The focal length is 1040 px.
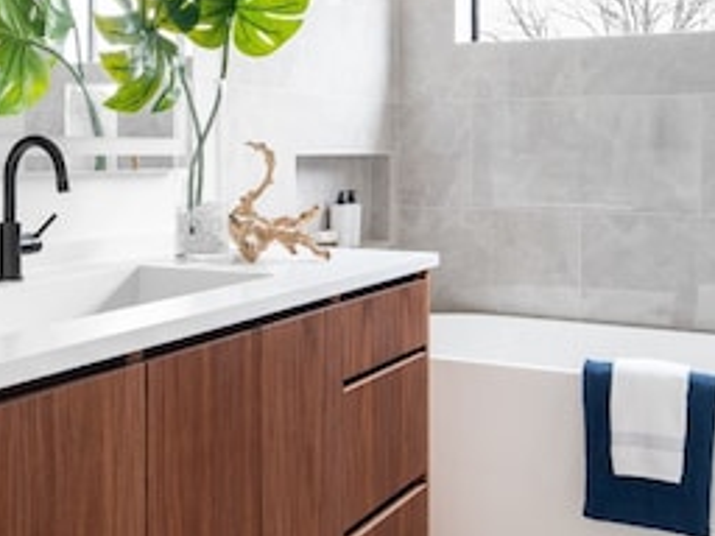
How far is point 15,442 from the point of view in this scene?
122 cm

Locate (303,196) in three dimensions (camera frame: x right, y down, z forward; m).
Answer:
(-0.18, -0.23, 3.29)

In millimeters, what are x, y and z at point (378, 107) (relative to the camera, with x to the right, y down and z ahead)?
(71, -566, 3610)

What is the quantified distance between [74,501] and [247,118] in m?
1.68

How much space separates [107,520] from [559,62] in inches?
99.4

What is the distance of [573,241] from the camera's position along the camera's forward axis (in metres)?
3.50

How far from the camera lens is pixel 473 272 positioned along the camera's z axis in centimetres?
365

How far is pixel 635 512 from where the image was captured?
2649 mm

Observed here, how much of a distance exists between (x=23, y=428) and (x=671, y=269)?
2556 mm

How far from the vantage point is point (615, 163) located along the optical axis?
3410 mm

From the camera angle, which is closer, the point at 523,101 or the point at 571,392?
the point at 571,392

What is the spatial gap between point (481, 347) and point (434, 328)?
170 mm

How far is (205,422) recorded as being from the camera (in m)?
1.59

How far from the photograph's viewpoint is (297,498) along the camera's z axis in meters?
1.86

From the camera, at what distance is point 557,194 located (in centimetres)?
350

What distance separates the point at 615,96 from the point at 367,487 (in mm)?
1814

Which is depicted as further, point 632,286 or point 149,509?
point 632,286

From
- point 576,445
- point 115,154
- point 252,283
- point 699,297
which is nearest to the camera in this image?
point 252,283

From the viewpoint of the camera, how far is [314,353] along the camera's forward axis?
1.89 meters

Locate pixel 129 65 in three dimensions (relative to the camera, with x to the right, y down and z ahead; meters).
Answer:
(-0.51, -0.46, 2.29)

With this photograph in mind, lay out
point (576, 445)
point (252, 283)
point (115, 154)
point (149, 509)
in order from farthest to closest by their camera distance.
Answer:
1. point (576, 445)
2. point (115, 154)
3. point (252, 283)
4. point (149, 509)

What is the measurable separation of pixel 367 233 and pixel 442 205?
0.96ft

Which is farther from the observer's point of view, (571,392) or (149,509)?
(571,392)
